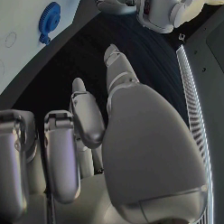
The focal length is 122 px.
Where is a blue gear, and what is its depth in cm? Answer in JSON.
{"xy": [50, 18], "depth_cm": 20.9}
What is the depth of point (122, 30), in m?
1.341
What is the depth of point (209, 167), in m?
1.131
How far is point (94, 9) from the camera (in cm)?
57.5
